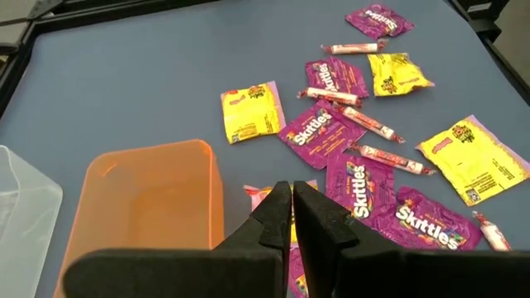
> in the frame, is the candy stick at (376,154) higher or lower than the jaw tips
In the frame, the candy stick at (376,154) appears higher than the jaw tips.
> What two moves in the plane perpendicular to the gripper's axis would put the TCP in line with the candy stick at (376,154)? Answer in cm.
The sideways and vertical offset from the gripper's axis to the candy stick at (376,154) is 11.1 cm to the right and 4.9 cm down.
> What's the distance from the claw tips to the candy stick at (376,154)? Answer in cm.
Measured at the fingertips, my distance to the candy stick at (376,154) is 22.0 cm.
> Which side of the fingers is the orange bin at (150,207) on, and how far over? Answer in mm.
In the left-right direction, the orange bin at (150,207) is displaced from the claw by 144 mm to the left.
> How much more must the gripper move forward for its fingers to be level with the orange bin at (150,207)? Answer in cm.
Only counting the approach direction, the orange bin at (150,207) is forward of the fingertip plane by 16.9 cm.
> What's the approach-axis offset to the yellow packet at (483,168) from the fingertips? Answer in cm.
Along where the gripper points, the separation between its tips and the yellow packet at (483,168) is 15.8 cm.
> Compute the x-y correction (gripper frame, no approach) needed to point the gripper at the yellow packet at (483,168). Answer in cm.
The in-plane displacement from the gripper axis to the yellow packet at (483,168) amounts to 21.5 cm to the right and 5.5 cm down.
